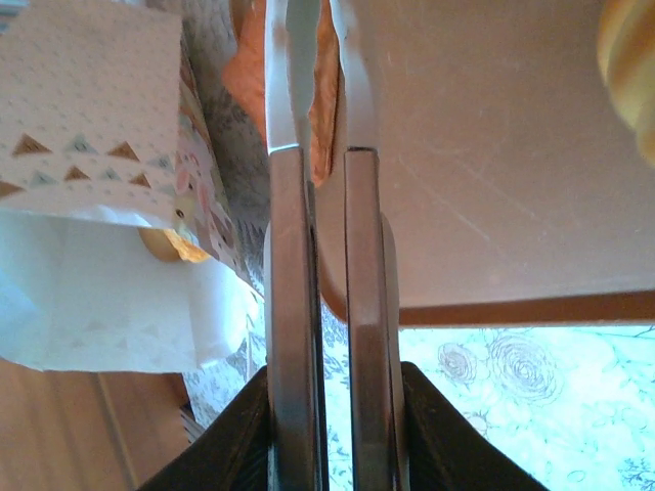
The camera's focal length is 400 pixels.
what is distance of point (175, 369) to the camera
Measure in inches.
13.3
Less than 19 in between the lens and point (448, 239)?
Yes
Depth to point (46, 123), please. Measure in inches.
8.8
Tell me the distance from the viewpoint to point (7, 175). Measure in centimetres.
19.3
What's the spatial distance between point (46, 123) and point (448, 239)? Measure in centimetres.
23.4
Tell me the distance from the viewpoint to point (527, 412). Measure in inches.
8.3
